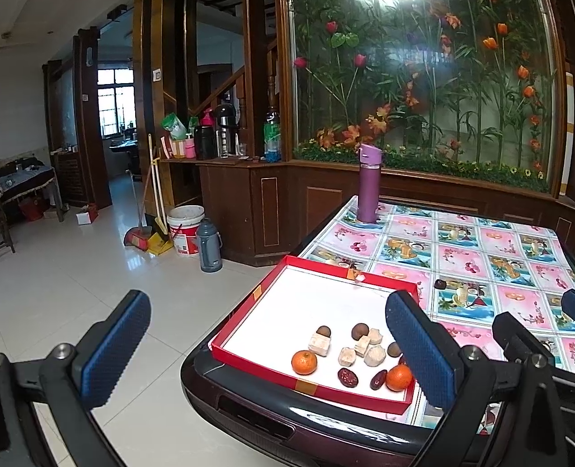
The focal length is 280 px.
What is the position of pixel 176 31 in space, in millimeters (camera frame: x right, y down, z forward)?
(-902, -1672, 1720)

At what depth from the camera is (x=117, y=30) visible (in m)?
2.751

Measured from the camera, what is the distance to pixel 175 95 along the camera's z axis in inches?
74.87

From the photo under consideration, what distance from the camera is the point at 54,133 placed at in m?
3.074

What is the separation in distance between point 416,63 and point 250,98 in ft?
3.482

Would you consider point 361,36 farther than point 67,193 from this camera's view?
No

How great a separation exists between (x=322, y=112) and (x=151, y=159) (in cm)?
137.1

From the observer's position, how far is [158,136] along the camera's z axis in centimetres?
192.3

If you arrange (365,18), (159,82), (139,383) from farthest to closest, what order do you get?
(159,82)
(365,18)
(139,383)

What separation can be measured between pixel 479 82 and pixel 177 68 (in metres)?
2.205

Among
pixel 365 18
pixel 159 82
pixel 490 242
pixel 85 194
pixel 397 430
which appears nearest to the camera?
pixel 397 430

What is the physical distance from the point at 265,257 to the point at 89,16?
3.428 m

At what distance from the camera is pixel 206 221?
5.937 feet

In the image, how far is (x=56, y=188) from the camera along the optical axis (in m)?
2.554

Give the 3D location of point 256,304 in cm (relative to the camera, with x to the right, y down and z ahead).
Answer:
(-4.9, 11.7, 44.4)

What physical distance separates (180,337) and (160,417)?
48.7 cm

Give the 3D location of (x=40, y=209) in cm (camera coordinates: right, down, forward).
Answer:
(-339.6, -26.6, 270.0)

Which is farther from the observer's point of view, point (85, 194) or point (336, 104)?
point (85, 194)

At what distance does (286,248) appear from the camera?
1983 mm

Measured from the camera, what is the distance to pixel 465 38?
3.356 ft

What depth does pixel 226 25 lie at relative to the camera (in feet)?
11.449

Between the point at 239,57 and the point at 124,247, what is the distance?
427.1 cm

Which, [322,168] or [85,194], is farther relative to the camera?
[85,194]
